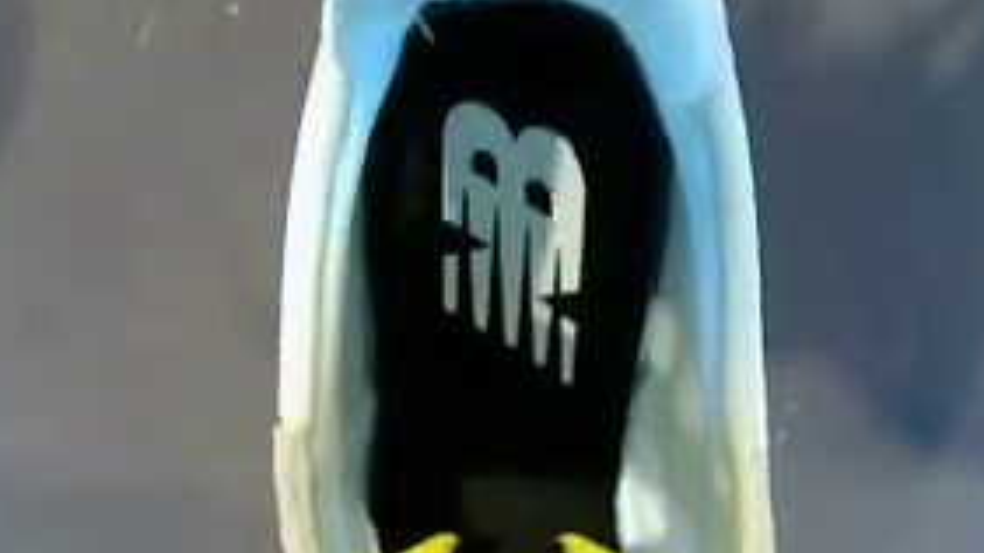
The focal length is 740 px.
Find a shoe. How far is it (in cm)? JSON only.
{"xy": [520, 351], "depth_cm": 15.5}
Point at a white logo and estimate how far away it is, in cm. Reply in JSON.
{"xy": [513, 187], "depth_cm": 14.6}
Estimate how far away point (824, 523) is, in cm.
21.0
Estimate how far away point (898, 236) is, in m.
0.192
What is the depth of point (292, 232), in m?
0.110
